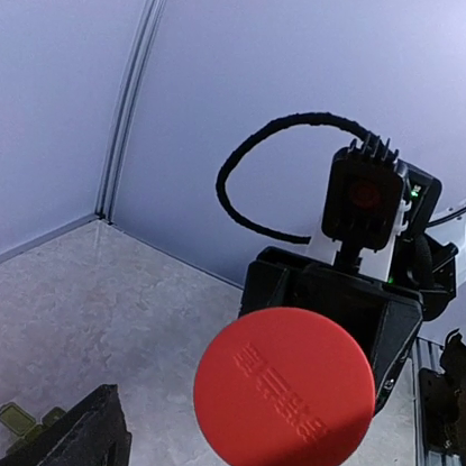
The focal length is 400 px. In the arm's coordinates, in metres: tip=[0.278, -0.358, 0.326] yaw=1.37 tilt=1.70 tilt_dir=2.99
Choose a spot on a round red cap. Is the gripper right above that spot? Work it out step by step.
Round red cap: at (285, 391)
Going straight down, the gripper lands at: (282, 425)
Error right in the image: about -0.001 m
Error up in the image: about 0.007 m
Image right, in the arm's axes = (cos(yaw), sin(yaw)) = (cos(1.37), sin(1.37)) = (0.199, 0.980)
Image up, in the arm's axes = (-sin(yaw), cos(yaw)) = (-0.980, 0.199)
Move = error right * image right + error up * image up = -0.001 * (0.199, 0.980) + 0.007 * (-0.980, 0.199) = (-0.007, 0.000) m
New position = tip + move = (0.278, -0.358) + (-0.007, 0.000) = (0.271, -0.358) m
Distance to move = sqrt((-0.007)^2 + 0.000^2) = 0.007 m
Lined up (within 0.02 m)? 0.007 < 0.02, so yes
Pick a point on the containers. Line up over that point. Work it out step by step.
Containers: at (21, 425)
Going straight down, the gripper lands at: (282, 425)
Error right in the image: about -0.190 m
Error up in the image: about 0.143 m
Image right, in the arm's axes = (cos(yaw), sin(yaw)) = (cos(1.37), sin(1.37)) = (0.199, 0.980)
Image up, in the arm's axes = (-sin(yaw), cos(yaw)) = (-0.980, 0.199)
Move = error right * image right + error up * image up = -0.190 * (0.199, 0.980) + 0.143 * (-0.980, 0.199) = (-0.178, -0.158) m
New position = tip + move = (0.278, -0.358) + (-0.178, -0.158) = (0.100, -0.516) m
Distance to move = sqrt((-0.178)^2 + (-0.158)^2) = 0.238 m
Lined up to begin with (within 0.02 m)? 0.238 >= 0.02, so no
